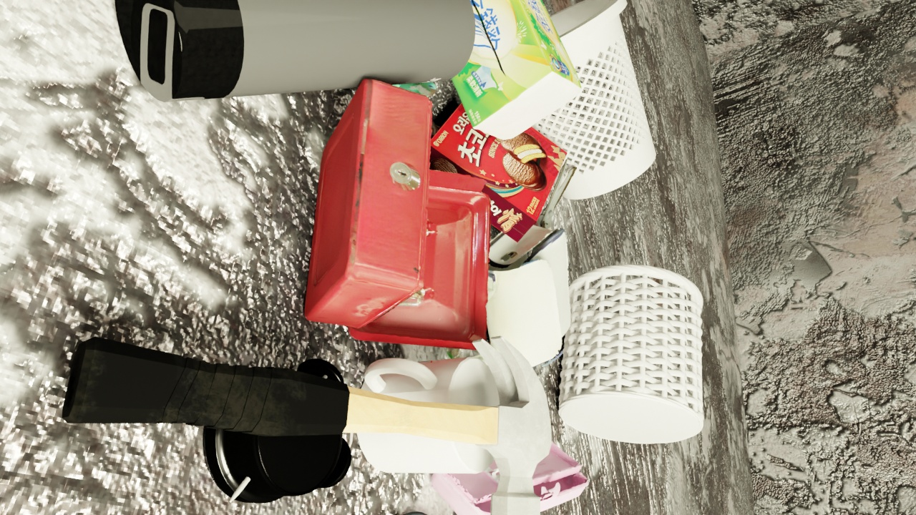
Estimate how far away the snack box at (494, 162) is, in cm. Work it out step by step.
Endpoints: (434, 118), (546, 201)
Physical size ≈ 15.3 cm
Size in the image = √((546 - 434)² + (201 - 118)²) = 139 px
Focal length ≈ 660 px
Distance = focal length · physical size / size in the image = 660 · 15.3 / 139 = 72.6 cm
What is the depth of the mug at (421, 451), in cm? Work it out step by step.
Endpoints: (363, 387), (496, 387)
Physical size ≈ 11.0 cm
Size in the image = 496 - 363 = 133 px
Distance = focal length · physical size / size in the image = 660 · 11.0 / 133 = 54.6 cm
